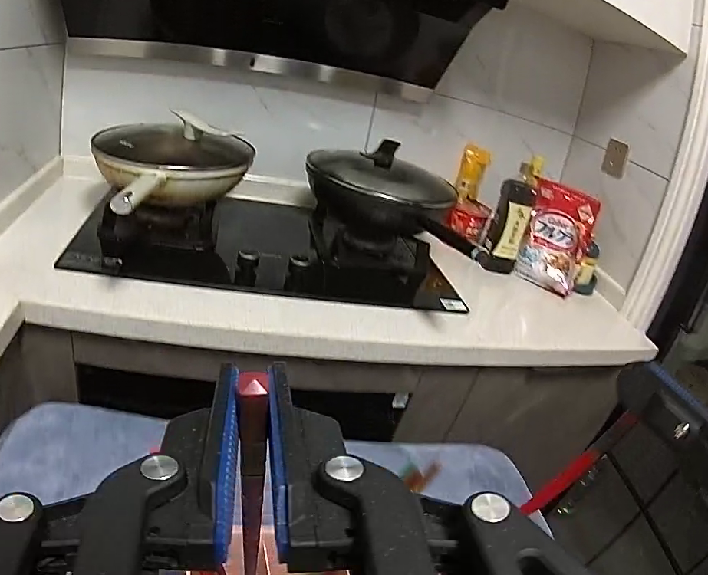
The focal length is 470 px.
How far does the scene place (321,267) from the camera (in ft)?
2.978

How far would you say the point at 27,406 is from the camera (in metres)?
0.662

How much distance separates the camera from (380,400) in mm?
846

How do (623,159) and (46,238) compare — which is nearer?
(46,238)

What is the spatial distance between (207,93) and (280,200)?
1.071 feet

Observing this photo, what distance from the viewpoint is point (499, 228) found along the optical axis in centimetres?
108.7

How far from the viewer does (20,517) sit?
2.16 inches

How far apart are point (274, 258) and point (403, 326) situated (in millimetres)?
283

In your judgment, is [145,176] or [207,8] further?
[207,8]

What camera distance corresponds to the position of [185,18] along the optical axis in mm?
838

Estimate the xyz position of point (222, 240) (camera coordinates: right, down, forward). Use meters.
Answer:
(-0.261, -0.094, 0.909)

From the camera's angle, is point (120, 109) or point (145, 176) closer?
point (145, 176)

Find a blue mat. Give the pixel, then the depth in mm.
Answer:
(67, 446), 463 mm

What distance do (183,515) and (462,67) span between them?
128.1 centimetres

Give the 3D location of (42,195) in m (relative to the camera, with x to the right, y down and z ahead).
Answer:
(-0.706, -0.208, 0.895)

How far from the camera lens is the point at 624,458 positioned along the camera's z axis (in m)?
1.227

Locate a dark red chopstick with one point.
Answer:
[251,492]

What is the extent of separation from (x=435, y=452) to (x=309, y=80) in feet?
2.901

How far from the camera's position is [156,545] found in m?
0.061

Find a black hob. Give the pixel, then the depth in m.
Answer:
[267,262], 0.875 m
